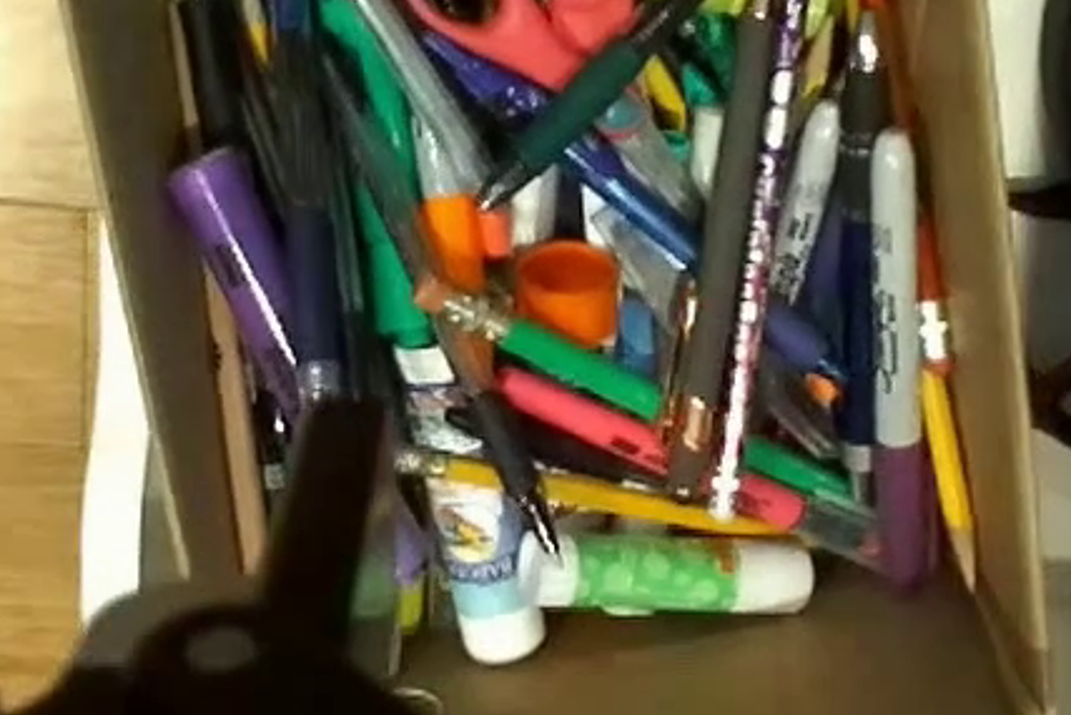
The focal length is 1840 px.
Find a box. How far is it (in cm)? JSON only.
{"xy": [673, 696], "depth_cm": 48.4}
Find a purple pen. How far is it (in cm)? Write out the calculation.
Position in the image: (216, 199)
Opposite edges: (198, 159), (298, 362)
Size in pixels = √((298 − 198)² + (362 − 159)²) = 226 px
Physical size ≈ 5.6 cm
Depth = focal length × physical size / size in pixels = 1840 × 5.6 / 226 = 45.6 cm
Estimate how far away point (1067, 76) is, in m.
0.618
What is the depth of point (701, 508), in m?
0.480
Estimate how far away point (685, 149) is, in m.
0.473
